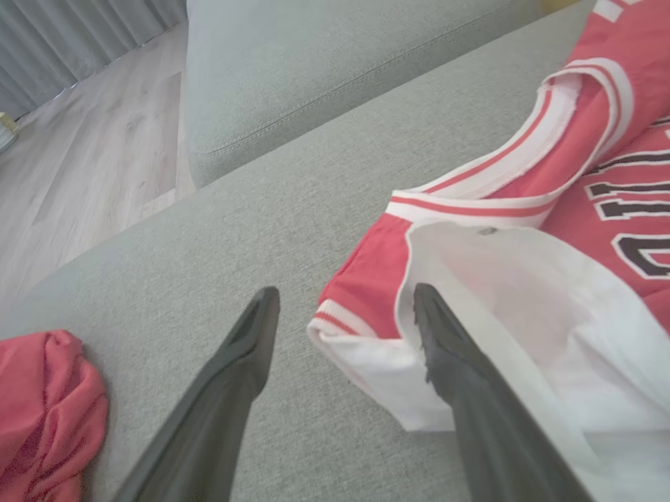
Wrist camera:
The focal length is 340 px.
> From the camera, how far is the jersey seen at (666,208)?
Roughly 13.6 centimeters.
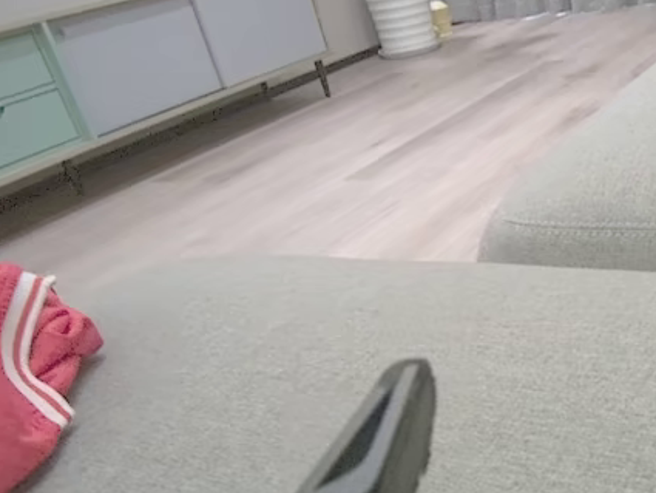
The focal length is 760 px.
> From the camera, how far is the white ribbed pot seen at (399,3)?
Roughly 349.9 centimeters.
